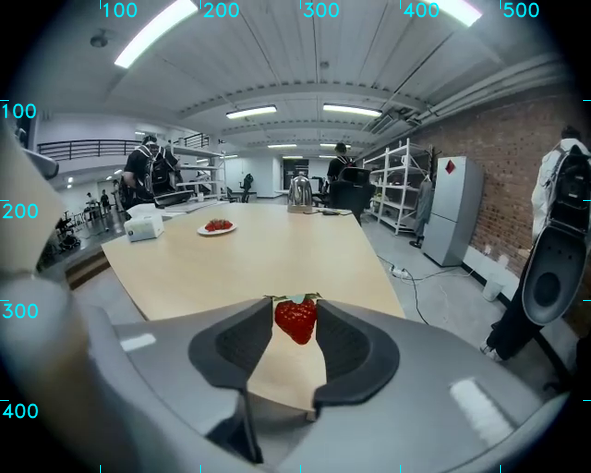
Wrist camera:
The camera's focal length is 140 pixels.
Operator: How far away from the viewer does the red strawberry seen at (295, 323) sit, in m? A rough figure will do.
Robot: 0.1
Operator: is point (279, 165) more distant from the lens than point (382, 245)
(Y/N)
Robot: Y.
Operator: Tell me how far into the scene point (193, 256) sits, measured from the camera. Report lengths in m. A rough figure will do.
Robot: 0.3
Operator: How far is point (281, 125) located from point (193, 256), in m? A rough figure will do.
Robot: 4.9
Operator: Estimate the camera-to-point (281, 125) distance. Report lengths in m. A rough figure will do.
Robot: 3.8
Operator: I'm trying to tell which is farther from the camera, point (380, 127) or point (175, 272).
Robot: point (380, 127)
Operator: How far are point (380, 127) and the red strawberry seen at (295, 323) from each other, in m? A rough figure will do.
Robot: 4.6
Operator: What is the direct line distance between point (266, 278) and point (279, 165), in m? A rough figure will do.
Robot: 5.5
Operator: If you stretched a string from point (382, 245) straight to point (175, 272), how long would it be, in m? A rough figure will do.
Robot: 2.7
